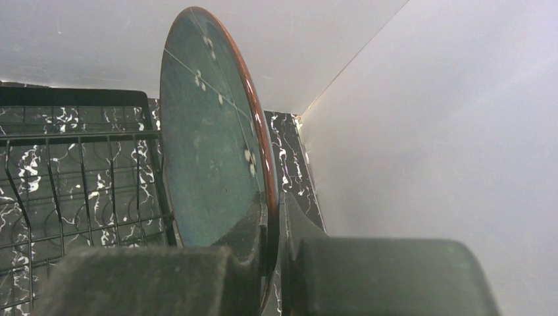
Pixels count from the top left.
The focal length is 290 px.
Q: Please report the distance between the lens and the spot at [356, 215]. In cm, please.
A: About 62.6 cm.
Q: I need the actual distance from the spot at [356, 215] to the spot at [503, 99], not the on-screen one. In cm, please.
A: About 34.2 cm.
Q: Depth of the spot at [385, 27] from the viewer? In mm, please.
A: About 569 mm.
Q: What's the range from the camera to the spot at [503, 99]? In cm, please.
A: About 39.4 cm.
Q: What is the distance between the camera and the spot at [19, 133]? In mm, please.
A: About 453 mm.
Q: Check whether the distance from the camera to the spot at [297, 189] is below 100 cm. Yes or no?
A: Yes.
